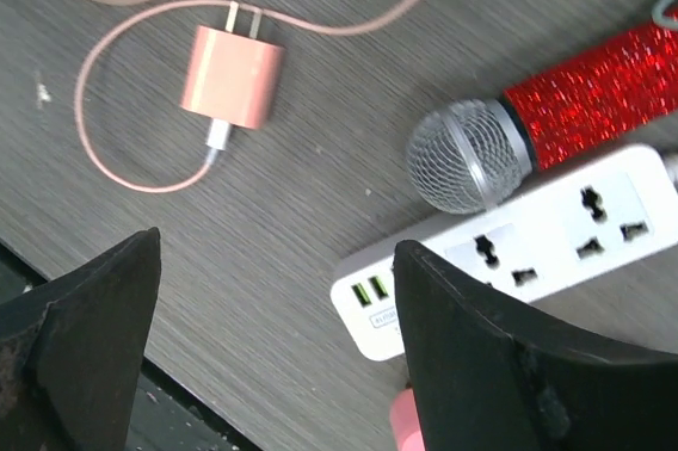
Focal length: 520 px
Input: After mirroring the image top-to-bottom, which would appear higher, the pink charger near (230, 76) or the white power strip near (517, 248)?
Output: the white power strip
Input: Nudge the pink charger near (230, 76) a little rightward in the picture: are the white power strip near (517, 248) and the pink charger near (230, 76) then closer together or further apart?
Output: closer together
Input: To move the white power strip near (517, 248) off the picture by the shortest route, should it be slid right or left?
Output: right
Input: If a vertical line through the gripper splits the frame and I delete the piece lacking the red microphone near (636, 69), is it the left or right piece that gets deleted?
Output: left
